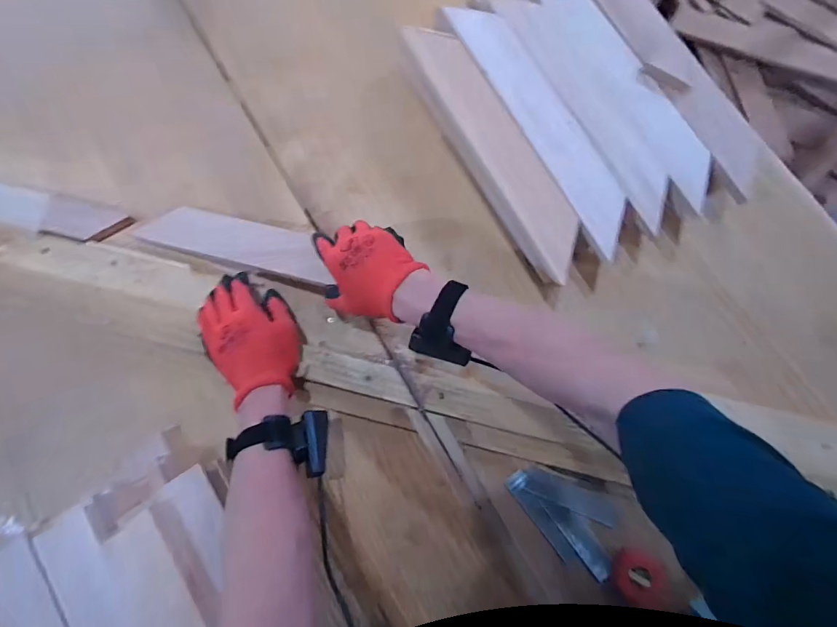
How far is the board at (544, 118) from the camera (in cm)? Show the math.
Edge pixels: (455, 7), (616, 250)
Real span across the view ≈ 35.2 cm
Span in the image = √((616 - 455)² + (250 - 7)²) = 291 px
Focal length ≈ 400 px
Distance = focal length · real span / span in the image = 400 · 35.2 / 291 = 48.4 cm
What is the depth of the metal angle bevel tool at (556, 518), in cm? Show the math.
Edge pixels: (510, 476), (605, 581)
Real span across the view ≈ 17.2 cm
Span in the image = √((605 - 510)² + (581 - 476)²) = 142 px
Distance = focal length · real span / span in the image = 400 · 17.2 / 142 = 48.5 cm
